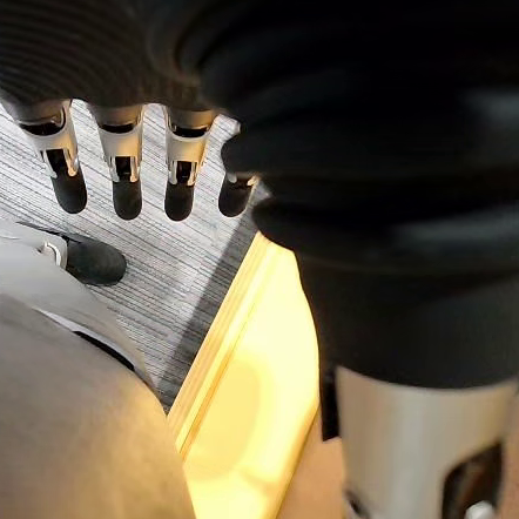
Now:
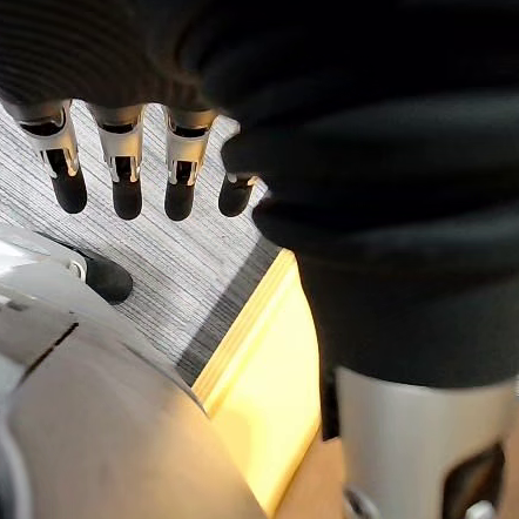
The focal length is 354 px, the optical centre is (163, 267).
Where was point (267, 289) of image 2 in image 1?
[261, 244]
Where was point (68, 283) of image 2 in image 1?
[35, 265]
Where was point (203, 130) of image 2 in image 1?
on the gripper
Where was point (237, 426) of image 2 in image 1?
[247, 387]
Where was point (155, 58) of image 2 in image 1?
on the gripper
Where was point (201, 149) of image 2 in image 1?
on the gripper
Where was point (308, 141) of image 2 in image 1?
on the gripper
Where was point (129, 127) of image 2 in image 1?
on the gripper
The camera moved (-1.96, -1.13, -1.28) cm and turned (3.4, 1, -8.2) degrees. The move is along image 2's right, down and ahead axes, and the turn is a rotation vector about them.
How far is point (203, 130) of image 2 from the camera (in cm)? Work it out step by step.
In image 1: it moves with the camera, so can't triangulate
Estimated depth ≈ 13.5 cm
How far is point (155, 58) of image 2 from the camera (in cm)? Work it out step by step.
In image 1: it moves with the camera, so can't triangulate
Estimated depth ≈ 6.5 cm
